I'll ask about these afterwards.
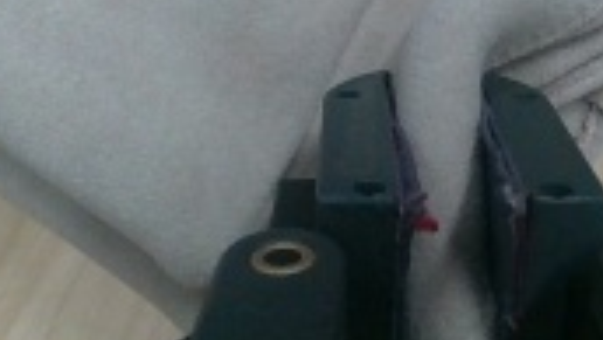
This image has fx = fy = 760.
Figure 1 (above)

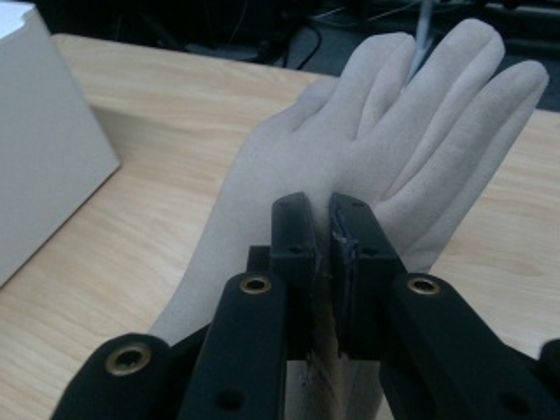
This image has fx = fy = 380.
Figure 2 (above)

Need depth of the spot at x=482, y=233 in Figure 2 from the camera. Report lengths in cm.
28 centimetres or so.
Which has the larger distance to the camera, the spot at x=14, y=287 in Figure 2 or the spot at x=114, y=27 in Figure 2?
the spot at x=114, y=27 in Figure 2
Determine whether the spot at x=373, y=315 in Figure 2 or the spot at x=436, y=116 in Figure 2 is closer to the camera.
The spot at x=373, y=315 in Figure 2 is nearer.
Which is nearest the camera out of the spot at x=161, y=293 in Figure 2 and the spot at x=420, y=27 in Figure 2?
Closer: the spot at x=161, y=293 in Figure 2
